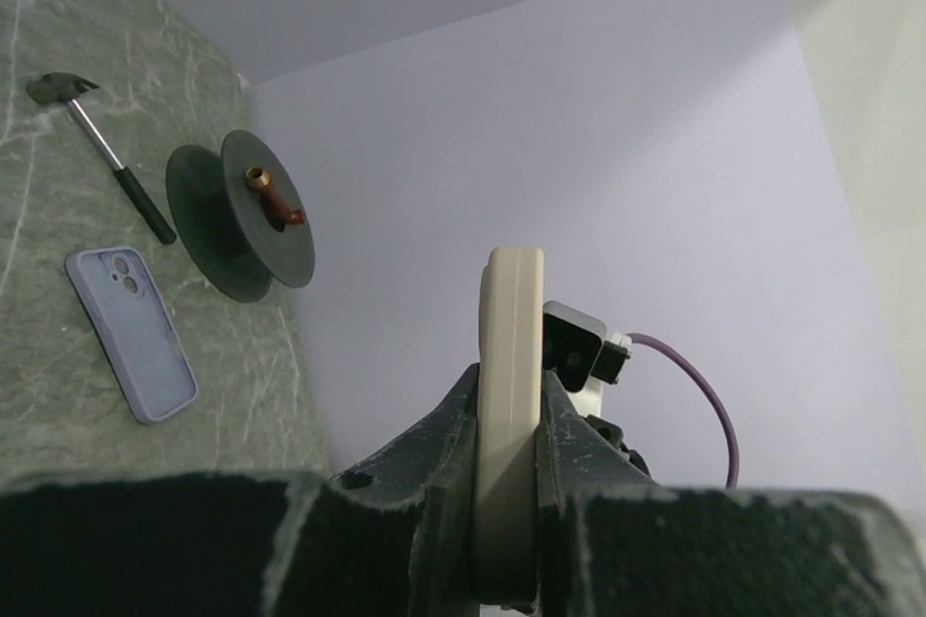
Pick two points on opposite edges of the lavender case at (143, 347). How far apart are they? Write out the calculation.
Physical span ~ 15.4 cm
Endpoints: (98, 250), (174, 413)
Span in the image = sqrt((174 - 98)**2 + (413 - 250)**2) = 180 px
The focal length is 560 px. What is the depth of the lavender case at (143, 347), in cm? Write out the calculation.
Depth = focal length * physical span / span in the image = 560 * 15.4 / 180 = 47.9 cm
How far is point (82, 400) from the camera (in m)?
0.414
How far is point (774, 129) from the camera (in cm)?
88.5
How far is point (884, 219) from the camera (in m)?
0.906
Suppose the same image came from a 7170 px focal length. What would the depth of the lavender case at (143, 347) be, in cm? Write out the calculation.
Depth = focal length * physical span / span in the image = 7170 * 15.4 / 180 = 613.4 cm
